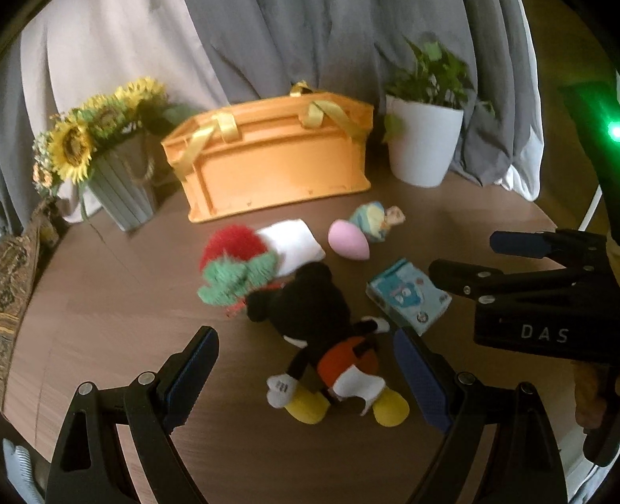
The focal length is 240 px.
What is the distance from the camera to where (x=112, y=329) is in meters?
0.220

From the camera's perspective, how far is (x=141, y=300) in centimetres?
25.3

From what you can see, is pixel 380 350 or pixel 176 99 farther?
pixel 176 99

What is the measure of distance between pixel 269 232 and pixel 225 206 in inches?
3.70

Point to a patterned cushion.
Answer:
(12, 285)

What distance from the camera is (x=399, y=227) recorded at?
1.047 feet

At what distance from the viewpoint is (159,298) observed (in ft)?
0.836

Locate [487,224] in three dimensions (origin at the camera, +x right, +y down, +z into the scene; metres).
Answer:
(0.289, -0.049, 0.320)

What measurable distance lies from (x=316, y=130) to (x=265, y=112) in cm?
18.3

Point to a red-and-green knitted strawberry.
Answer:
[233, 266]

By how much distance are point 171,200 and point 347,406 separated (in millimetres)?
467

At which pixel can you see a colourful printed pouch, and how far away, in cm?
(372,218), 27.0 cm

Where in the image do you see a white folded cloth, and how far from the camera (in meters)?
(293, 247), 0.293 meters

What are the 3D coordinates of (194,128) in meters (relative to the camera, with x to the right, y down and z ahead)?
(-0.206, -0.224, 0.362)

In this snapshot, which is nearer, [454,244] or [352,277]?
[352,277]

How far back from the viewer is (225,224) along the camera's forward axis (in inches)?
13.70

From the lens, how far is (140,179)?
1.086 feet

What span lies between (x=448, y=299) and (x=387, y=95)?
336 mm

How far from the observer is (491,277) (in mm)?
90

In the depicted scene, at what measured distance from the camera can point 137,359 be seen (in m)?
0.194

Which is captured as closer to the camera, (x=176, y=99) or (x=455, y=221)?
(x=455, y=221)

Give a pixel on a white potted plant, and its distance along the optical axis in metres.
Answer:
[424, 143], 0.335 metres

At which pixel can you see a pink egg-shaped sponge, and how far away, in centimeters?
(347, 239), 26.6 centimeters
